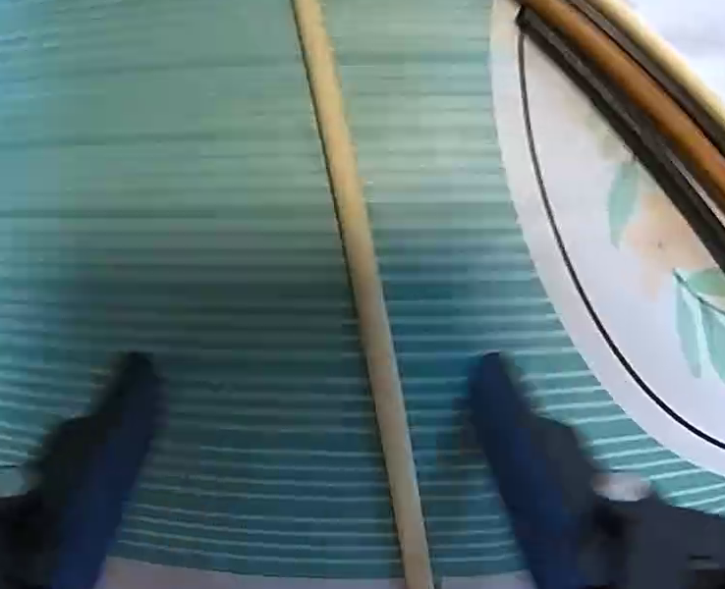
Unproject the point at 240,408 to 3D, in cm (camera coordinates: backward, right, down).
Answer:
(-12.7, -2.6, 2.5)

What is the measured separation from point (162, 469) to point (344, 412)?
0.043m

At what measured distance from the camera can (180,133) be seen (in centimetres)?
12.2

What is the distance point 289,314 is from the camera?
125 millimetres

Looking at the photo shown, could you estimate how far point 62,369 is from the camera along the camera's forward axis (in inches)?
4.97

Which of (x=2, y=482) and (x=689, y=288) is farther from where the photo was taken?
(x=689, y=288)

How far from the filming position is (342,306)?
12.5 centimetres

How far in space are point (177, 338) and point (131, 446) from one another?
1.46 inches

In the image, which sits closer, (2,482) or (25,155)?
(2,482)

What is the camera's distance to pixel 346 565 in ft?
0.428

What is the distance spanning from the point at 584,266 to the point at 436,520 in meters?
0.064

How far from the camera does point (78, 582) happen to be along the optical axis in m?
0.065

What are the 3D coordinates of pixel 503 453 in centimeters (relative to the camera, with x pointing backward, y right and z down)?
(-9.2, 2.2, 2.5)

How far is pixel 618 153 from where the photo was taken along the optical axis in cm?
12.3

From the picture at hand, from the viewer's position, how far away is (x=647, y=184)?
0.124 metres

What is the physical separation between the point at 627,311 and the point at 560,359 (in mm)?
19

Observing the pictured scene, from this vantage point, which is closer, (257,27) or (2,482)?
(2,482)

